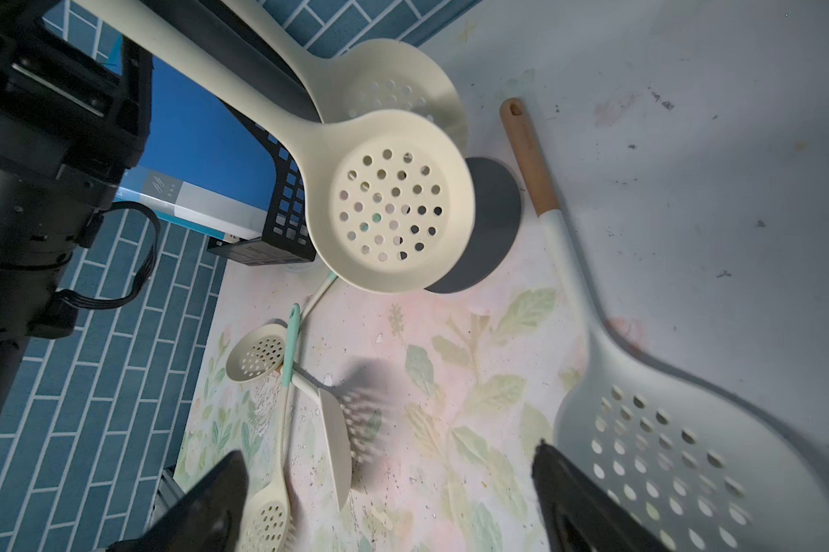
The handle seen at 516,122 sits 0.31 meters from the gripper's fingertips.
